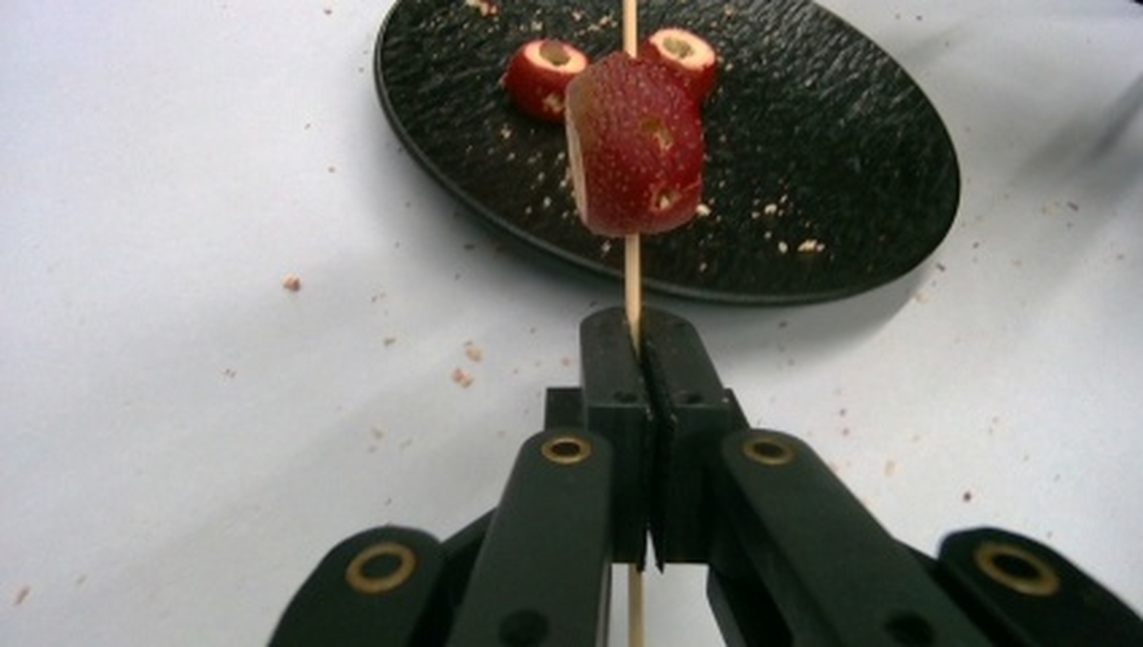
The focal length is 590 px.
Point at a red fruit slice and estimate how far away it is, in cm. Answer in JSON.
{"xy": [637, 149], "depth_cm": 8.0}
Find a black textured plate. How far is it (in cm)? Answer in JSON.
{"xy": [831, 179], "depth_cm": 20.7}
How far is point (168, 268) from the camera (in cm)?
15.6
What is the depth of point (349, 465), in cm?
13.4
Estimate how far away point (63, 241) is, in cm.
15.6
